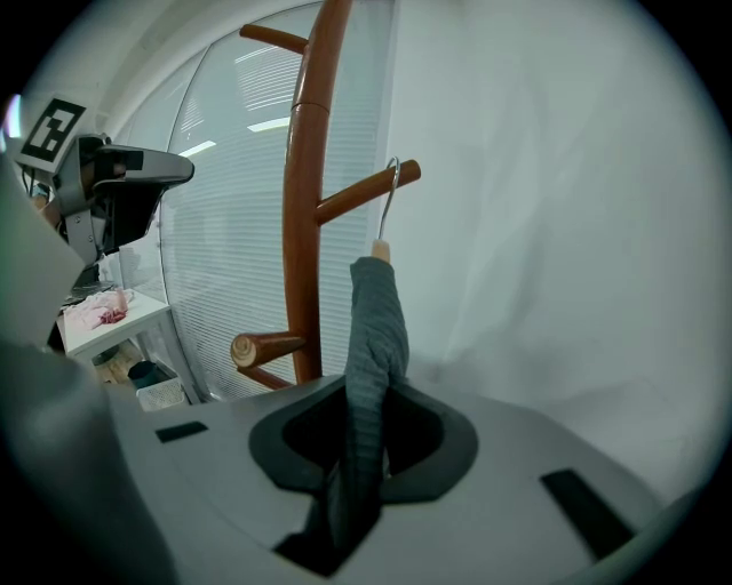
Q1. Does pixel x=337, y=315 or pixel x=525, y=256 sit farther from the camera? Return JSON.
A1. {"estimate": "pixel x=337, y=315"}

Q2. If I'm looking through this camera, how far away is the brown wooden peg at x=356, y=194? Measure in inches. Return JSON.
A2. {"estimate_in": 4.6}

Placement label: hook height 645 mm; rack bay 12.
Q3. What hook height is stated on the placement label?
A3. The stated hook height is 645 mm.

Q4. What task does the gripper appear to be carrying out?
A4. Handling a garment on a hanger

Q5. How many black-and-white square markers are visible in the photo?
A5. There is one black-and-white square marker.

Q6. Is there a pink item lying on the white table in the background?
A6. Yes, there is.

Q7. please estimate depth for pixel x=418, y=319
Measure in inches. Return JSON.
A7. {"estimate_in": 19.5}

